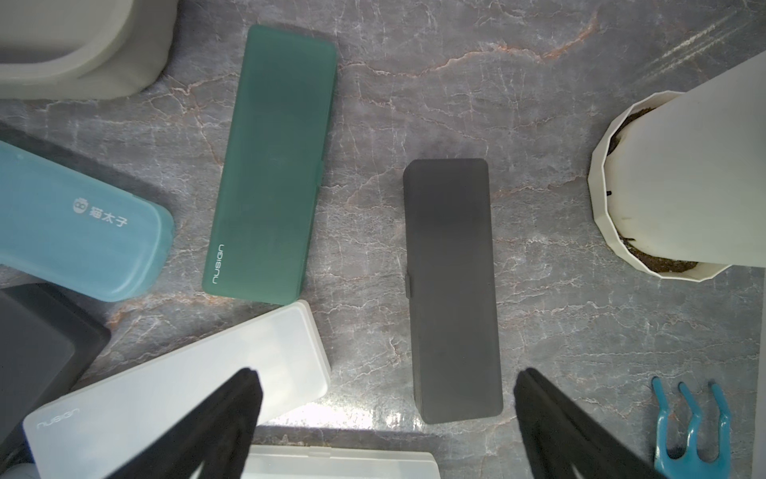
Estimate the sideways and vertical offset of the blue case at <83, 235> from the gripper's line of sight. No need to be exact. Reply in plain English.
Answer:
Shift 22cm to the left and 0cm up.
